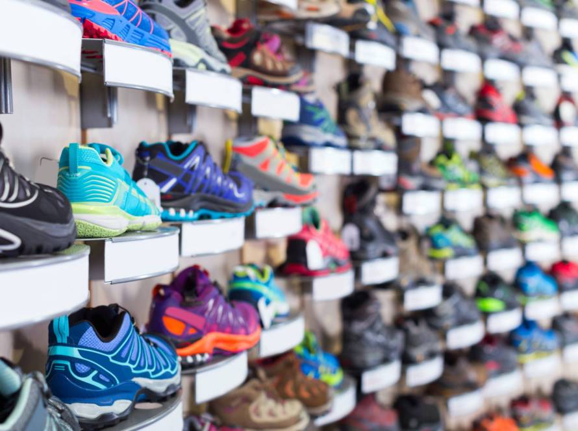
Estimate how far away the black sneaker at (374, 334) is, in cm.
302.9
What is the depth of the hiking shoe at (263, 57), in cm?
225.4
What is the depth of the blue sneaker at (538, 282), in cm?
408.6
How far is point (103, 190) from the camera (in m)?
1.35
